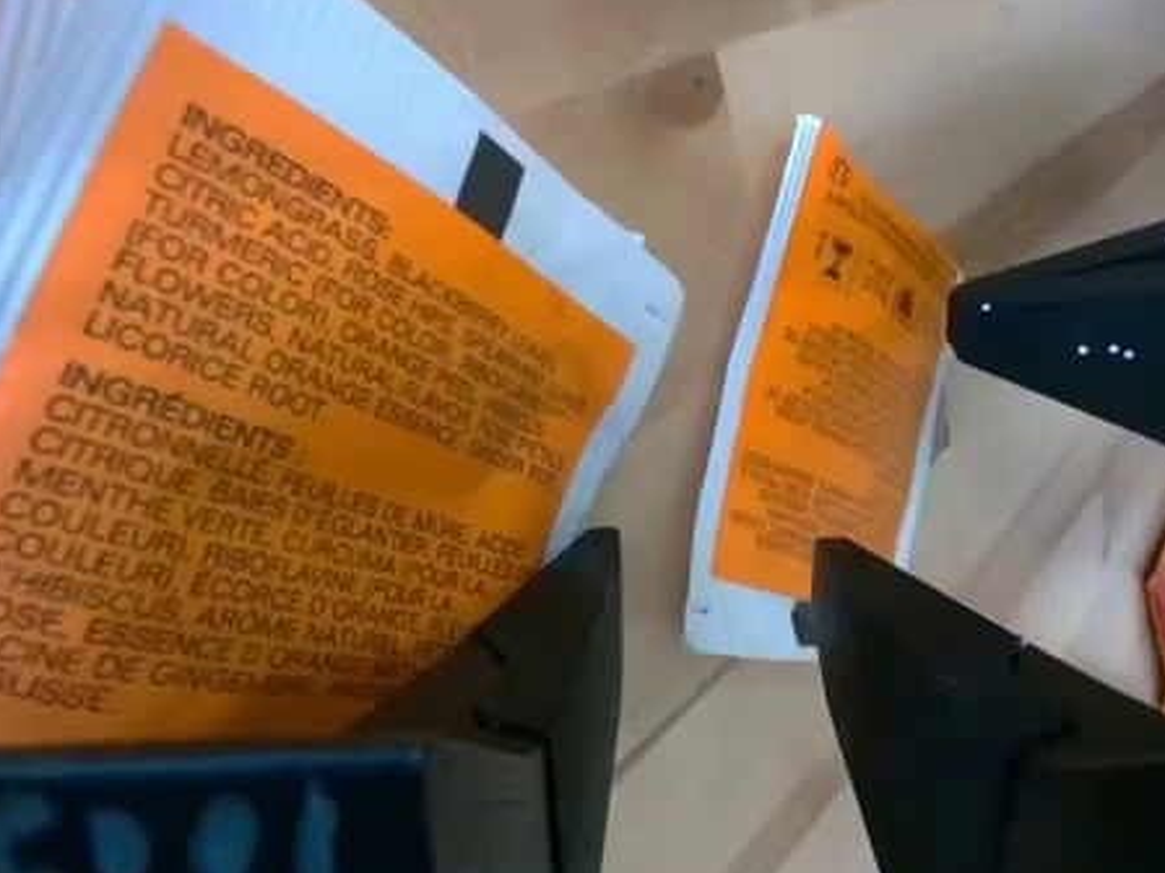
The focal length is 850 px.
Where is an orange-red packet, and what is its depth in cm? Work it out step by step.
Position in the image: (838, 354)
Opposite edges: (777, 656), (877, 186)
Size in the image = sqrt((877 - 777)^2 + (656 - 186)^2) = 481 px
Real size ≈ 8.2 cm
Distance from the camera = focal length * real size / size in the image = 850 * 8.2 / 481 = 14.5 cm
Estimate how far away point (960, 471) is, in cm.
18.1
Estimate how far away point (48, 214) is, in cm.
6.0
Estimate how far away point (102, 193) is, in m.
0.062
